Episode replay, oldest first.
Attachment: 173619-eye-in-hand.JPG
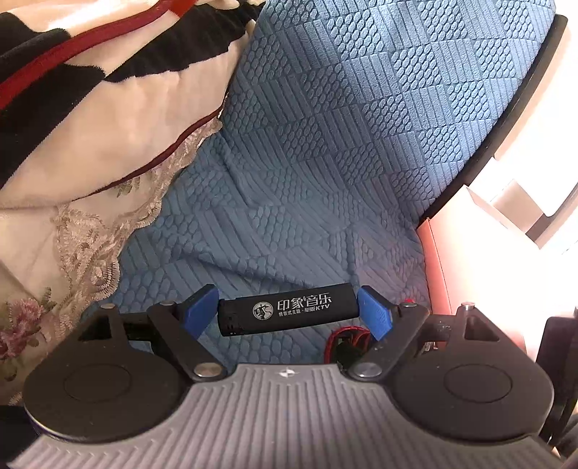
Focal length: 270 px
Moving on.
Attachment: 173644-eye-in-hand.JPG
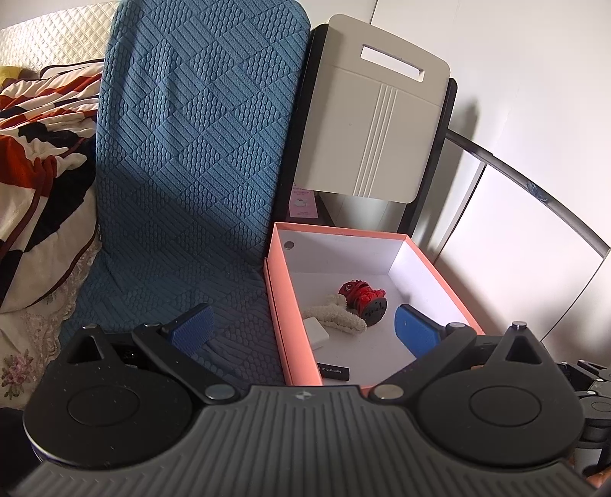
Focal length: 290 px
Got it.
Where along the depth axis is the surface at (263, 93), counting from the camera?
431 mm.
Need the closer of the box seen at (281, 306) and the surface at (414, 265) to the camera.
The box seen at (281, 306).
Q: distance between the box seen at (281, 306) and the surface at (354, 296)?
157 mm.
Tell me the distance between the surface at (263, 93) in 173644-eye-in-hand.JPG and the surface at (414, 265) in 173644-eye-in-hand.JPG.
454 mm.
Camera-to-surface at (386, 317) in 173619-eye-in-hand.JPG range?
102 mm.
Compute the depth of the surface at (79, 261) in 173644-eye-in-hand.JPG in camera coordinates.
397 mm.
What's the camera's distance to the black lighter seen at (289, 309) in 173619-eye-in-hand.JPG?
129 mm.
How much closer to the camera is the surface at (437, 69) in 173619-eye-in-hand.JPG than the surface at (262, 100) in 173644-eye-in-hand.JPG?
169 mm.
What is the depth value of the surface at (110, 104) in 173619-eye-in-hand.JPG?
116 mm.
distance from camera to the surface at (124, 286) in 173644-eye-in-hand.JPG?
442 mm.
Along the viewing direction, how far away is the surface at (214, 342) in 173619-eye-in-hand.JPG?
205 mm.
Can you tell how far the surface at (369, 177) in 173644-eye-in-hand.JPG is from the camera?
563 mm.
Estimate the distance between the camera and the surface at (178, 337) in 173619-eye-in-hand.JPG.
74 mm.
